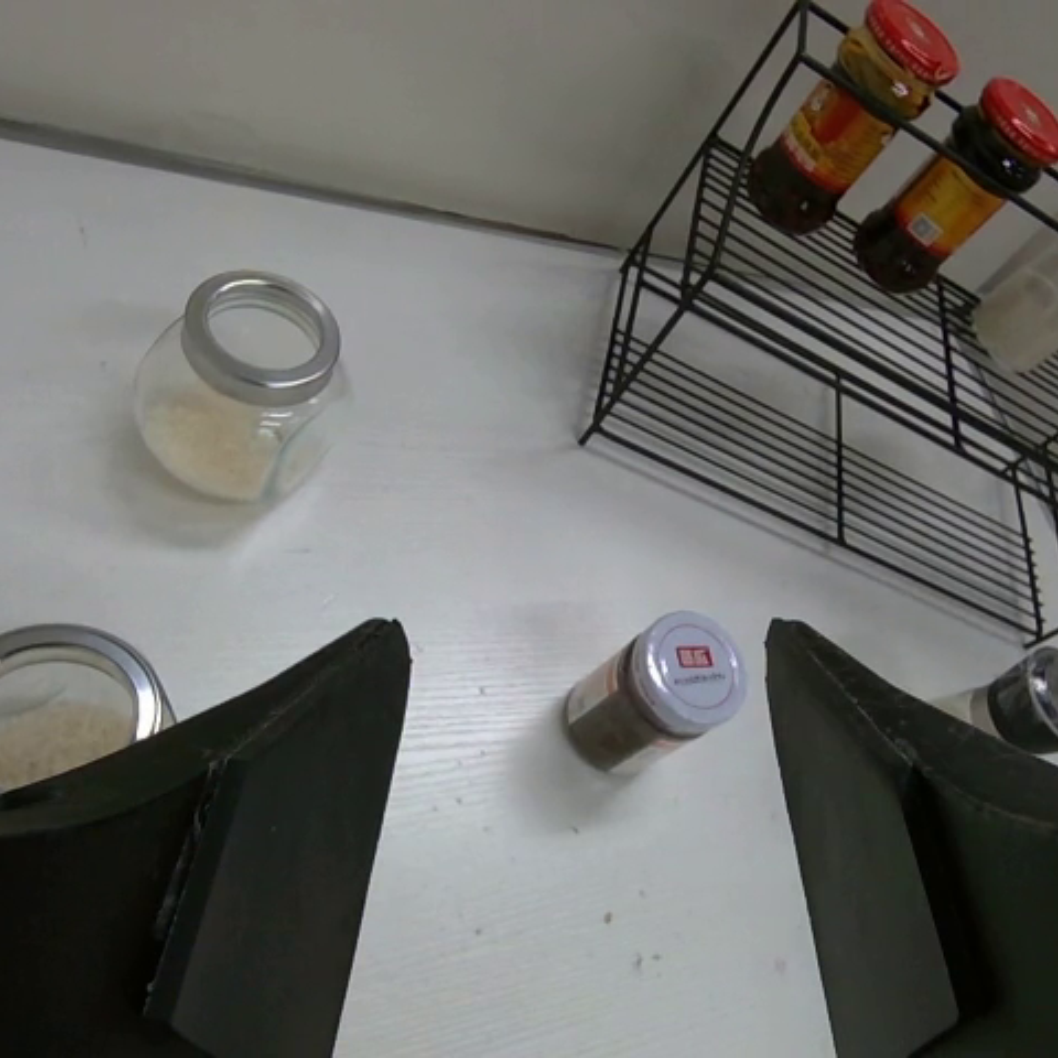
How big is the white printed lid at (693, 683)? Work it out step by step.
Physical size ~ 5.9 cm
Edge pixels: (661, 617), (715, 726)
Size in pixels = sqrt((715 - 661)**2 + (726 - 617)**2) = 122 px
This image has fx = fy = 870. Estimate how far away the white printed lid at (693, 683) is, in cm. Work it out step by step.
Depth = focal length * physical size / size in pixels = 870 * 5.9 / 122 = 42.1 cm
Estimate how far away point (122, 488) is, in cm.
43.6
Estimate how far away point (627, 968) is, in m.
0.438
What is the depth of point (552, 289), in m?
0.661
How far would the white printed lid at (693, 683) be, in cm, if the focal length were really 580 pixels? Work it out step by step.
Depth = focal length * physical size / size in pixels = 580 * 5.9 / 122 = 28.0 cm
